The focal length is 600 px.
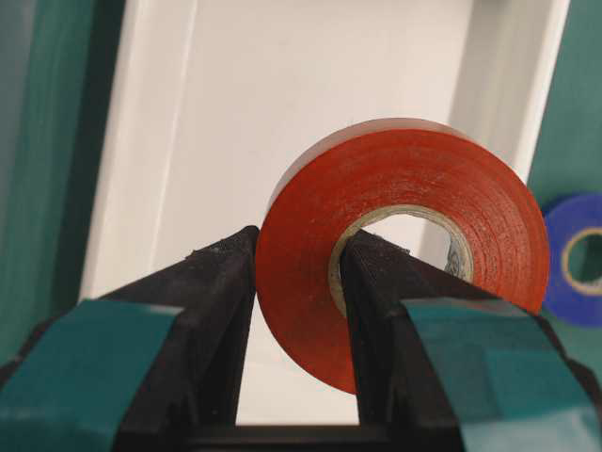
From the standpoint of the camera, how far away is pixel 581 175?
1.147 feet

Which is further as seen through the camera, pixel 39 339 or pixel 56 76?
pixel 56 76

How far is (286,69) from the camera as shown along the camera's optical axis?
1.177 ft

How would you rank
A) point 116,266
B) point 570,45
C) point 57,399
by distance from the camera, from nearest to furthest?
point 57,399 < point 116,266 < point 570,45

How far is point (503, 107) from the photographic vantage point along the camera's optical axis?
0.332 m

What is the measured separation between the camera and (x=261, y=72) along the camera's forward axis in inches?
14.18

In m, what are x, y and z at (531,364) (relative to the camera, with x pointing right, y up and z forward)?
(0.035, -0.021, 0.087)

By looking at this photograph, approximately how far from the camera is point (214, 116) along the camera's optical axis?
0.365m

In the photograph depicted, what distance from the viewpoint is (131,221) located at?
1.184 feet

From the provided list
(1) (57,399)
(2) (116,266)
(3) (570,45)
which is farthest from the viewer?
(3) (570,45)

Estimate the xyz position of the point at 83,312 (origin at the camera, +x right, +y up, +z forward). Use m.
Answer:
(-0.036, -0.016, 0.103)

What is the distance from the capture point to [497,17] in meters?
0.345

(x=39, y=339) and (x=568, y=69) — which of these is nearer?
(x=39, y=339)

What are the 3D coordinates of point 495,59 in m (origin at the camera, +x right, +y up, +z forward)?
(0.117, 0.093, 0.347)

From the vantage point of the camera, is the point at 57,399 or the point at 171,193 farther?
the point at 171,193

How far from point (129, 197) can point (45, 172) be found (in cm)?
6.2

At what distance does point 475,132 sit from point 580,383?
0.284 metres

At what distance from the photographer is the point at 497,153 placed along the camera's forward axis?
0.332 meters

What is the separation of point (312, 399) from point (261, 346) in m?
0.045

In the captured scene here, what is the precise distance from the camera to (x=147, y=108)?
347 mm

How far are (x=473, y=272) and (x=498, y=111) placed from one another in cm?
24.1

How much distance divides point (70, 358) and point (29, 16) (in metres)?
0.329

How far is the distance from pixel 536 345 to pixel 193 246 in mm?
299
